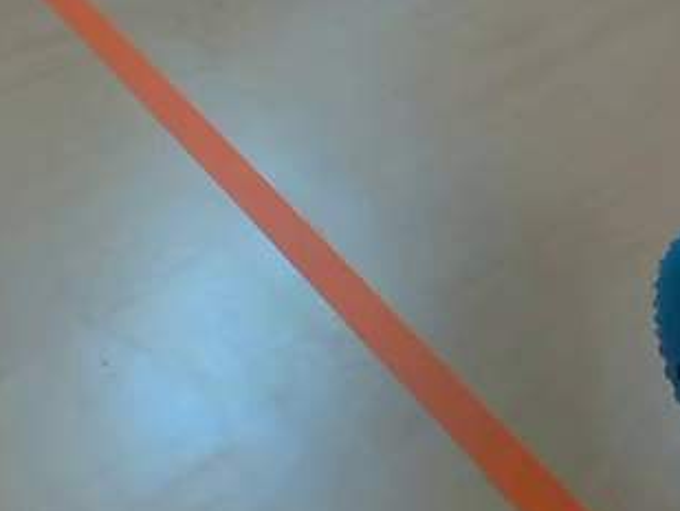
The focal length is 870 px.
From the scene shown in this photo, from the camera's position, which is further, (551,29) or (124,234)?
(551,29)

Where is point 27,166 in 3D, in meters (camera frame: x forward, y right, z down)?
(0.375, -0.140, -0.040)

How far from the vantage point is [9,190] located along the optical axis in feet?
1.201

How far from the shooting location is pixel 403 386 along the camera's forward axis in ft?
1.114

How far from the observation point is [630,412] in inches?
13.65

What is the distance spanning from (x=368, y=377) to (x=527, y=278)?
0.085 meters

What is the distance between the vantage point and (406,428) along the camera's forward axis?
0.330 meters

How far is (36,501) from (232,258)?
0.406 feet

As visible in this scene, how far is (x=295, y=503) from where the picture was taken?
12.11 inches

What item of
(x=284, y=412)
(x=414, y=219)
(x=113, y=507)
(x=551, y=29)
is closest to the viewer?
(x=113, y=507)

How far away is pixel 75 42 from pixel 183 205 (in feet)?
0.387

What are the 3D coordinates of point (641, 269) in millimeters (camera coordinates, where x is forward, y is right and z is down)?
(385, 128, 6)

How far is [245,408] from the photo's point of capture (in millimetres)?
325

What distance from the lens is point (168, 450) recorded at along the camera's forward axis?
1.022 ft

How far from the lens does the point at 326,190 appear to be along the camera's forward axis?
38.9 centimetres

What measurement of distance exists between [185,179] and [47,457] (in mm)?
138

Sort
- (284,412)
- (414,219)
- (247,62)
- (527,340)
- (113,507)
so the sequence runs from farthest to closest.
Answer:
(247,62) > (414,219) > (527,340) > (284,412) > (113,507)

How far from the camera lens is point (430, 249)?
37.8 centimetres

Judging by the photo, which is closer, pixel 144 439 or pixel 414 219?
pixel 144 439

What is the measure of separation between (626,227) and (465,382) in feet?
0.372

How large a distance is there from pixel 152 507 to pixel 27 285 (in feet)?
0.349

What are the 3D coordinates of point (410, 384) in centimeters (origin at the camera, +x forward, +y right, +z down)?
(34.1, 2.6, 4.9)
